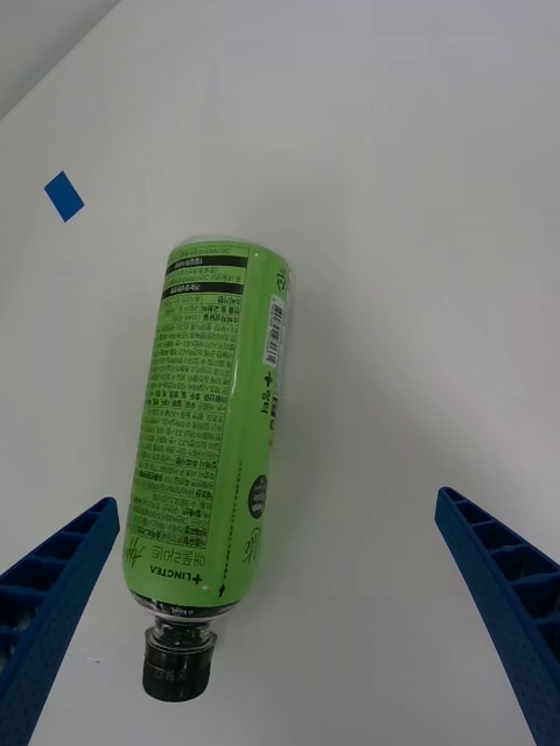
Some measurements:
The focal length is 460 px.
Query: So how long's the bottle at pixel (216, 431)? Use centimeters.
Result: 20.2 centimeters
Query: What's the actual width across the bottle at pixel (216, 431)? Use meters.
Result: 0.060 meters
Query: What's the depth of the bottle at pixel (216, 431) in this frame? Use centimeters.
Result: 19.4 centimeters
